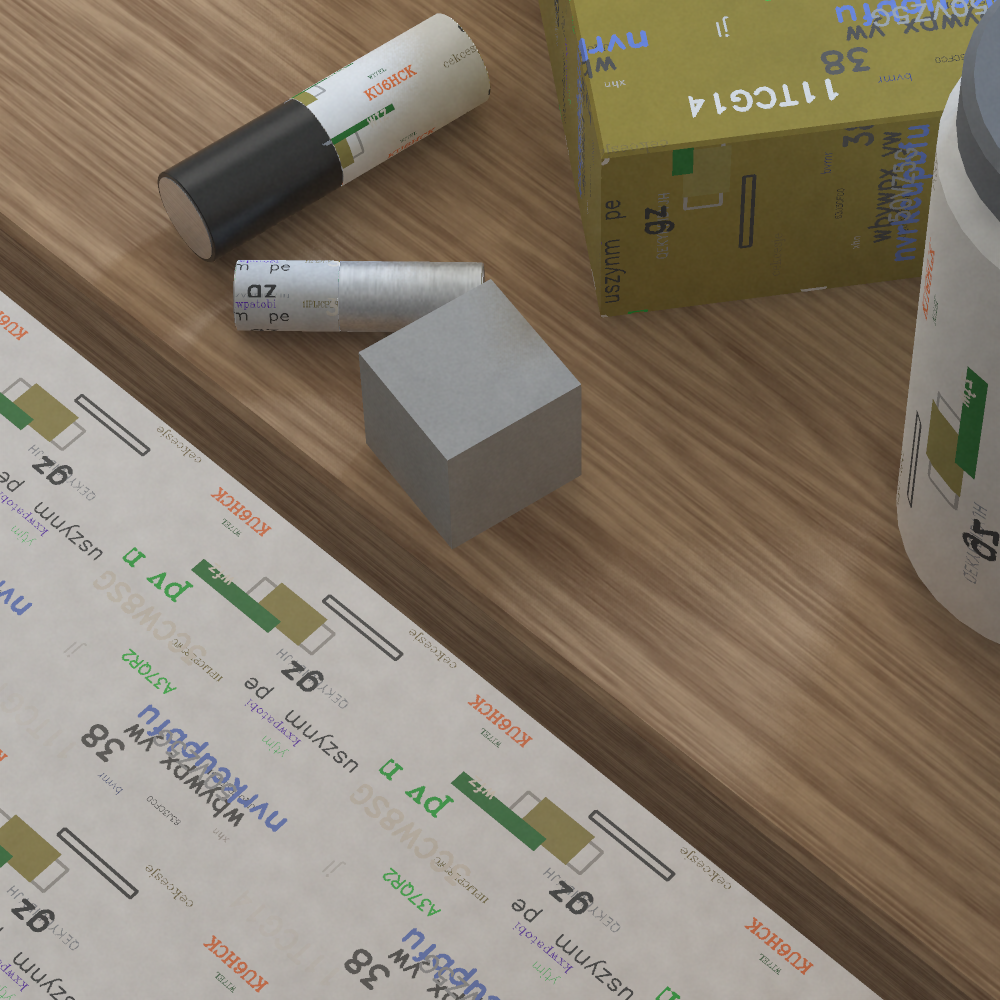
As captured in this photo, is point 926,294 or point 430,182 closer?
point 926,294

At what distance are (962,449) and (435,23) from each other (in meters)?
0.17

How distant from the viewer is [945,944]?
2.372 ft

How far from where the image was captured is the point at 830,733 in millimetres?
748

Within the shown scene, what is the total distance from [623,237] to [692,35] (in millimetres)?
42

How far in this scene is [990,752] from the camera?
74.5 cm

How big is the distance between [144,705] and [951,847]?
3.141 feet

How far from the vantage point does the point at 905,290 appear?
806mm

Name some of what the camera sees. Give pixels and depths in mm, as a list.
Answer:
- battery (345,293): 792 mm

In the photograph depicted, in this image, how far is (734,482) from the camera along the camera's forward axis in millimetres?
781

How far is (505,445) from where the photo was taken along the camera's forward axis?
0.76 meters

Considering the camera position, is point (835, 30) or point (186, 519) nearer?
point (835, 30)

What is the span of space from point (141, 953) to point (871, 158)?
0.89 metres

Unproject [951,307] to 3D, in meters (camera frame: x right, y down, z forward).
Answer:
(0.079, -0.033, 0.689)

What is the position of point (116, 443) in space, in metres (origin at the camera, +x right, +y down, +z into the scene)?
(-0.168, -0.025, 1.737)

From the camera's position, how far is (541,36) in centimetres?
84.6

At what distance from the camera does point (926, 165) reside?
77.7cm

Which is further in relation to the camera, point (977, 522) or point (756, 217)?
point (756, 217)
